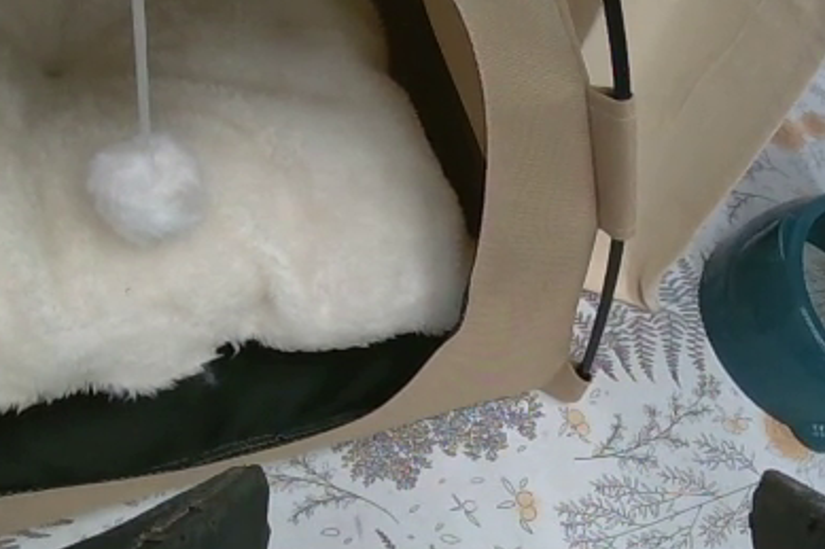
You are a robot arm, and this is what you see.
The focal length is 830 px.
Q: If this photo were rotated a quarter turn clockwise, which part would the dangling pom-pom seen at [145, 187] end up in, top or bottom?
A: Top
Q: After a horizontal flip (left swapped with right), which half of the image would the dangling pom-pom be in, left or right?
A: Right
